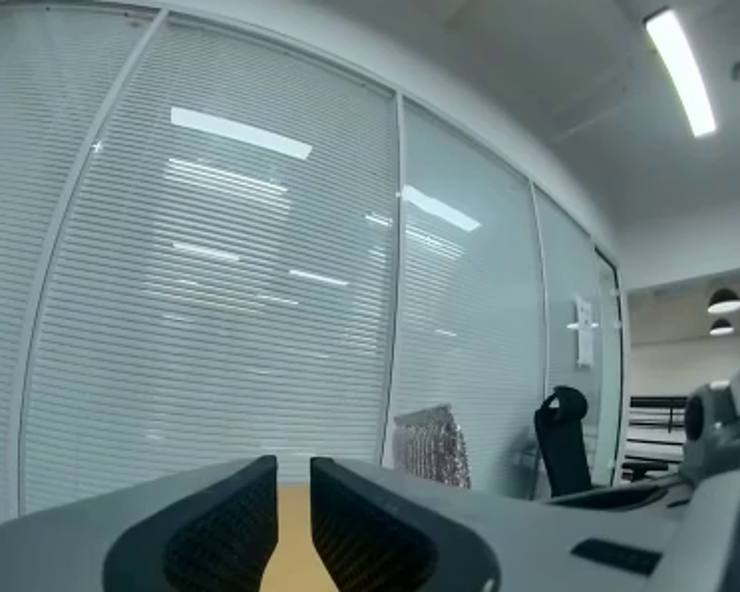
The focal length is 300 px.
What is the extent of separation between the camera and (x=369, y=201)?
1.065m

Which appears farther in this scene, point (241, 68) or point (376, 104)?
point (376, 104)

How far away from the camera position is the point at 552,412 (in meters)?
1.224

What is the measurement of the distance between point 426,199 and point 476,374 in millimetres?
728

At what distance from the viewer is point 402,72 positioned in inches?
52.96

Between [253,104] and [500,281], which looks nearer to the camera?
[253,104]

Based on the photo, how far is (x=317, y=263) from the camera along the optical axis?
0.908m

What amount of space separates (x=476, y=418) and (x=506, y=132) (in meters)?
1.691

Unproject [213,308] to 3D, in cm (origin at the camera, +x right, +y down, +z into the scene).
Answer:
(-41.1, 3.1, 71.9)

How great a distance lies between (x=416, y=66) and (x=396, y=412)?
166.4 cm

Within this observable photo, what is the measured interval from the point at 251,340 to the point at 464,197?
3.717ft

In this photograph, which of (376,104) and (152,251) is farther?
(376,104)

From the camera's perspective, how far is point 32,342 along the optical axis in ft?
1.422

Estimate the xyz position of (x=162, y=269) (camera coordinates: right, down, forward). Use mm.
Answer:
(-534, -80, 655)

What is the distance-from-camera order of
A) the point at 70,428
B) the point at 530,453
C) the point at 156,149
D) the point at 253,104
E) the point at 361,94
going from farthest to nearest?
the point at 530,453, the point at 361,94, the point at 253,104, the point at 156,149, the point at 70,428

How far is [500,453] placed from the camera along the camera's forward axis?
1.260m

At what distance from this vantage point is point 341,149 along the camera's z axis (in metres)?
1.047

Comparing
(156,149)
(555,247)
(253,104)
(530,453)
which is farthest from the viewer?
(555,247)

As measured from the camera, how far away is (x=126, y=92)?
64.4cm

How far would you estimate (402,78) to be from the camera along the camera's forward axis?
4.367 ft

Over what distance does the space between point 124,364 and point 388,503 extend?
2.596 ft

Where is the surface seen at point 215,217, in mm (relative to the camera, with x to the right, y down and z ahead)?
(-423, -232, 756)

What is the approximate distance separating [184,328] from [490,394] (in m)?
1.203
